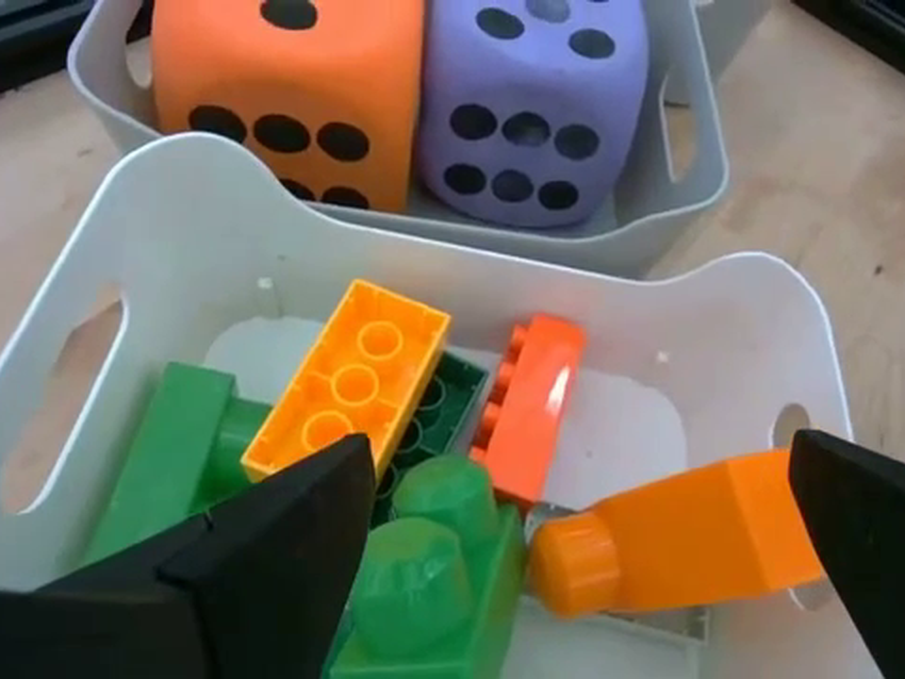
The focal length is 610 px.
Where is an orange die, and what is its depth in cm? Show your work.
Position in the image: (285, 74)
Endpoints: (157, 105), (417, 105)
Size in pixels = 417 − 157 = 260 px
Actual size ≈ 7.8 cm
Depth = focal length × actual size / size in pixels = 610 × 7.8 / 260 = 18.3 cm
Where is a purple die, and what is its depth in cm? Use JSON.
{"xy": [538, 63], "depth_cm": 20.3}
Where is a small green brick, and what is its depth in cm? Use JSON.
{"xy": [449, 397], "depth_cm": 19.9}
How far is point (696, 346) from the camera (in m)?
0.216
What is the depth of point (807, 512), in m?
0.102
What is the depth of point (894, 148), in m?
0.366
